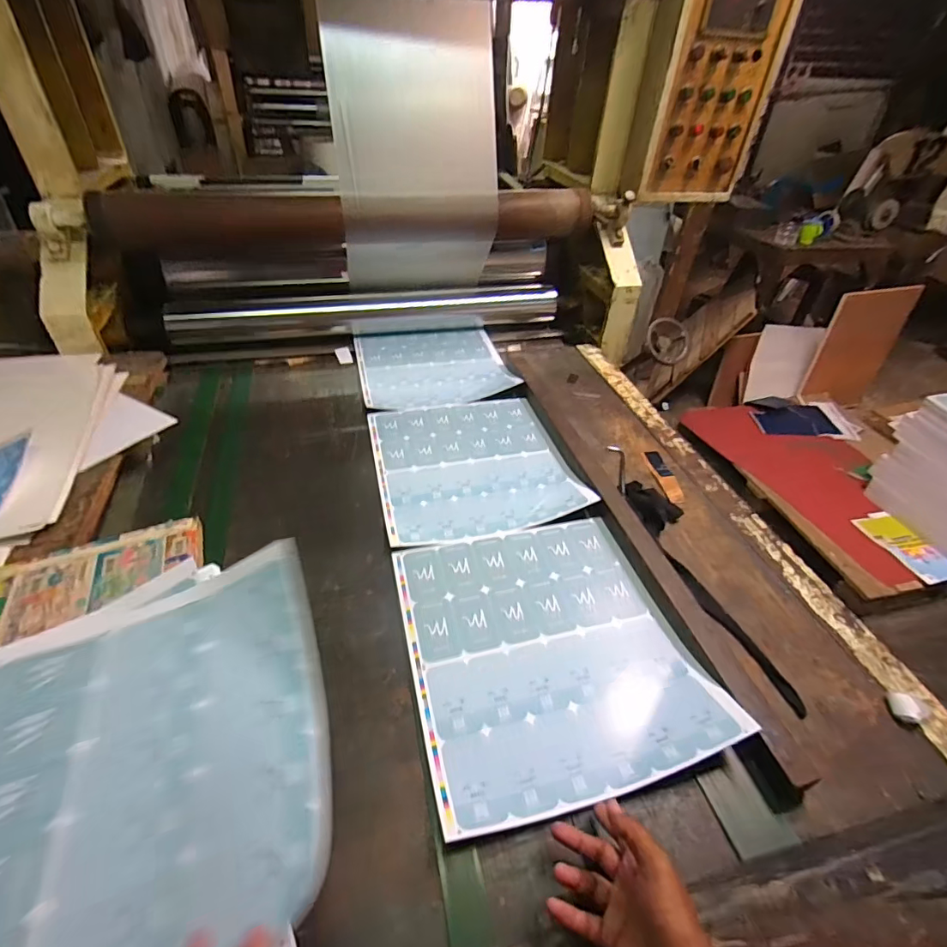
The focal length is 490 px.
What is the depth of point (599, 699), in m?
0.645
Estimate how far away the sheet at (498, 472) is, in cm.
95.1
